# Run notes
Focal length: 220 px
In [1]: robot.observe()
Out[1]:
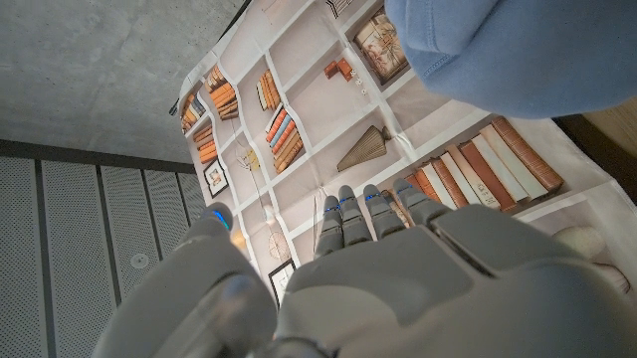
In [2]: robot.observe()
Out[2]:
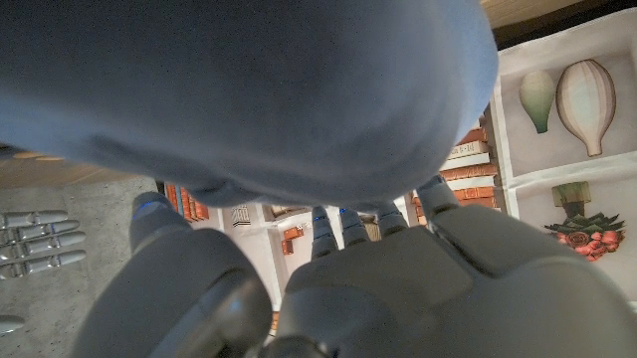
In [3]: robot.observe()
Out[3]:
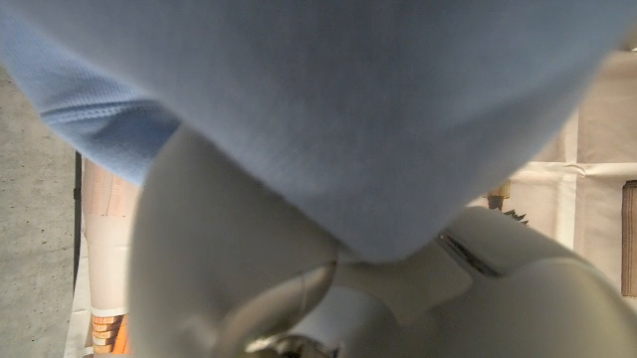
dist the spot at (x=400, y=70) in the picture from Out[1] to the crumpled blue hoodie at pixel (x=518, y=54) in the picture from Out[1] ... 15 in.
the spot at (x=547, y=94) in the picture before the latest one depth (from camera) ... 13 in.
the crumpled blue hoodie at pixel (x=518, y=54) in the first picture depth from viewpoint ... 5 in.
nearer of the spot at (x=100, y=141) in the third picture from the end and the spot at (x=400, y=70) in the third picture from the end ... The spot at (x=400, y=70) in the third picture from the end.
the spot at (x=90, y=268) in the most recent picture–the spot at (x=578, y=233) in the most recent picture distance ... 40 in.
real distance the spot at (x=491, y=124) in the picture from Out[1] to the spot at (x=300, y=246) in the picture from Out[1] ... 18 in.
